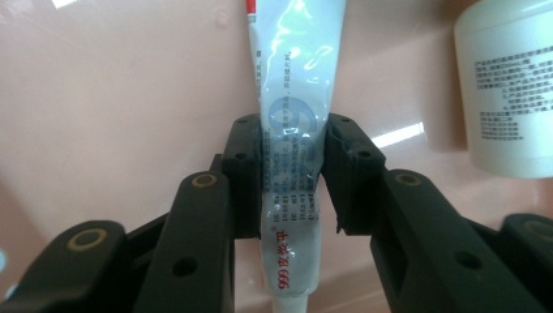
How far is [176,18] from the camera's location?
92 millimetres

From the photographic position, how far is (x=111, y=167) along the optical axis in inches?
4.17

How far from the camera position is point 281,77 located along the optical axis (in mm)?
84

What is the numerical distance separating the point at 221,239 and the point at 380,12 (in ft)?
0.285

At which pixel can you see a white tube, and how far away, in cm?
(291, 78), 8.4 cm

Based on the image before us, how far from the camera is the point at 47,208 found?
0.361 ft

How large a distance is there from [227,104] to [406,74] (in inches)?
2.52

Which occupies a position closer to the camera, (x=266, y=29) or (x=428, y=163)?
(x=266, y=29)

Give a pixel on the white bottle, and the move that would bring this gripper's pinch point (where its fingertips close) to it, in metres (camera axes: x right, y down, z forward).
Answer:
[506, 91], offset (0.059, -0.013, -0.030)

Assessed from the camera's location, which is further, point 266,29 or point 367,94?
point 367,94

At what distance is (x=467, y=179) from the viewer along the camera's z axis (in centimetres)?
11.3

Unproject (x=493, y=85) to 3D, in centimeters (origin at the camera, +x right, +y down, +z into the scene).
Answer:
(6.2, -2.0, 8.0)

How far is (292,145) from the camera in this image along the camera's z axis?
9.1cm

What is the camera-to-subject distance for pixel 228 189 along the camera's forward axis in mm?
73

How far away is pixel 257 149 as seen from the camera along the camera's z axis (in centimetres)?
8.4

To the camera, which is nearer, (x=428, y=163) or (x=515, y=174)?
(x=515, y=174)

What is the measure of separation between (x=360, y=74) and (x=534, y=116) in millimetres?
50

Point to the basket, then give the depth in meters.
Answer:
[118,98], 0.098 meters

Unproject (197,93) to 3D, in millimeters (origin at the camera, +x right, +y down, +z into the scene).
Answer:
(-28, -22, 99)

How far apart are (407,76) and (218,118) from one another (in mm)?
69
